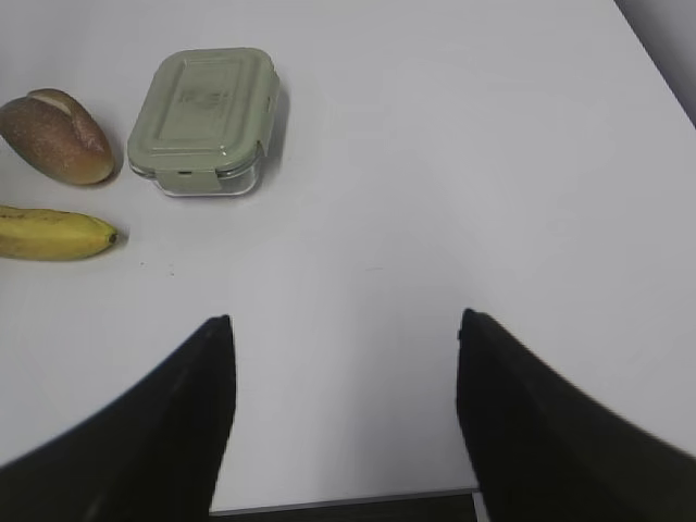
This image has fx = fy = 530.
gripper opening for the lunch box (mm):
109
